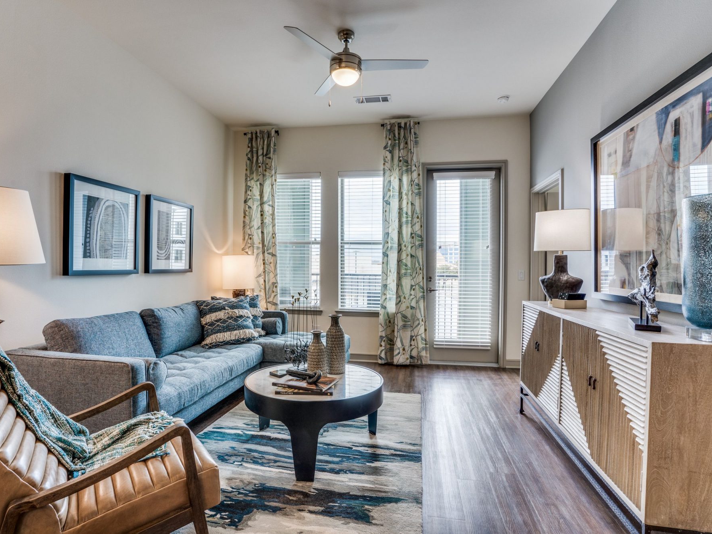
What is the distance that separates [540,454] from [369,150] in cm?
366

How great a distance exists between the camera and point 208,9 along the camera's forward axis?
8.96ft

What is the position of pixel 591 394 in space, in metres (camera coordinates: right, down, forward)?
(1.19, 0.65, 2.14)

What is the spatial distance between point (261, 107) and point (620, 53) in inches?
130

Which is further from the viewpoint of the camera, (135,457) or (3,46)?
(3,46)

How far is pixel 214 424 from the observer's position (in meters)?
2.88

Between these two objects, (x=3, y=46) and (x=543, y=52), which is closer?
(x=3, y=46)

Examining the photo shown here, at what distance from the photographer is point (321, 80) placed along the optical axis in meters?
3.86

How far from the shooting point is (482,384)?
4141 mm

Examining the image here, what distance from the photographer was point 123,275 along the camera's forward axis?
10.7ft

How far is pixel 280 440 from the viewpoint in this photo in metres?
2.65

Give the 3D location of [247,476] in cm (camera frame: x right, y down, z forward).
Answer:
(-59, 113, 220)

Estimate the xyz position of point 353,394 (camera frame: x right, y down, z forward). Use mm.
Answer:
(-19, 722, 2320)

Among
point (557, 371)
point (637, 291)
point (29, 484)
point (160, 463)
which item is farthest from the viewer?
point (557, 371)

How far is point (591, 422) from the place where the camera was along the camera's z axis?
2.15 metres

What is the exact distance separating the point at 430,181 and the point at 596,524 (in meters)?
3.83

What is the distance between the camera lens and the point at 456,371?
4639 millimetres

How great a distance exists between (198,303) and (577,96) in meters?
3.78

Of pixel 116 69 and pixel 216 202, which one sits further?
pixel 216 202

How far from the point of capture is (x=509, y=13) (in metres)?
2.85

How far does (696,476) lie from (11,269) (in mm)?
3439

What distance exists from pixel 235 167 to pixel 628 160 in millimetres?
4270

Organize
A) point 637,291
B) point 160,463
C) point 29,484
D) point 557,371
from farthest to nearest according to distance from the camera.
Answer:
point 557,371, point 637,291, point 160,463, point 29,484
